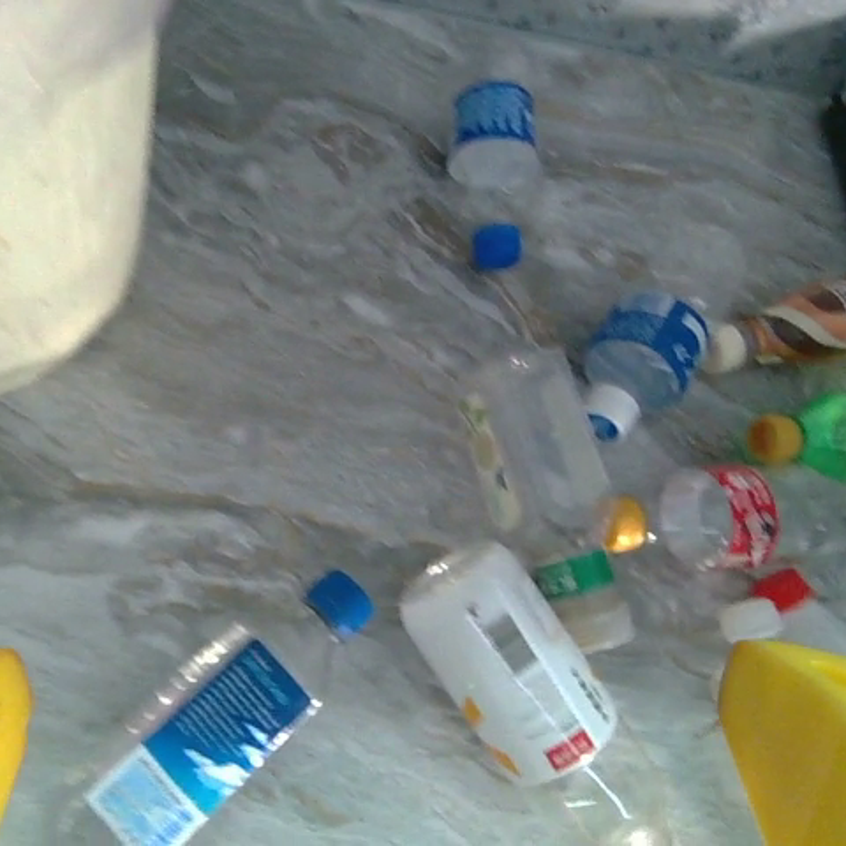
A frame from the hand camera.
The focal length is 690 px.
If the white-label bottle at column 512, row 679 is tapped gently on its left side as the camera sees it, so it shifts a bit, are the blue-label bottle at column 205, row 723 and the white-label bottle at column 512, row 679 closer together or further apart afterwards?
A: further apart
B: closer together

A

In a horizontally flipped copy of this photo, is the white-label bottle at column 512, row 679 to the right or left of the blue-label bottle at column 205, row 723?
A: left
B: right

A

